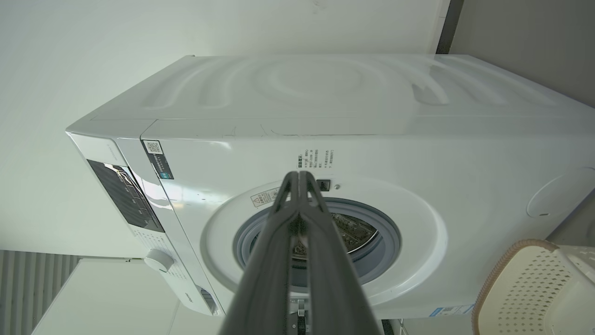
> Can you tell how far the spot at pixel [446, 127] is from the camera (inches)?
11.8in
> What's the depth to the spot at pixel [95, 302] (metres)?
1.207m
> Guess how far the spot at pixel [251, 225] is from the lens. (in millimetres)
415mm
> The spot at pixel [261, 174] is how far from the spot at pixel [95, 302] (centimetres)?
157.0cm
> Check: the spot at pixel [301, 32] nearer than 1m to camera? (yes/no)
yes
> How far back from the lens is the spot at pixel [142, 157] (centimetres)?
30.8cm
